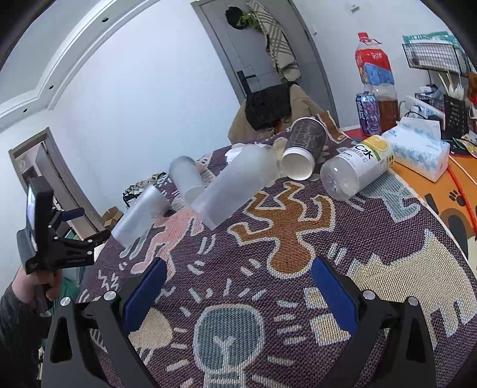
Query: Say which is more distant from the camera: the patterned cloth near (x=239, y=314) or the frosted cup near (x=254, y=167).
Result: The frosted cup.
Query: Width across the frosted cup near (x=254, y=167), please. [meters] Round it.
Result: 0.07 meters.
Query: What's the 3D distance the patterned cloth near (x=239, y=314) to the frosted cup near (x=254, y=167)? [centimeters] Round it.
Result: 23 centimeters.
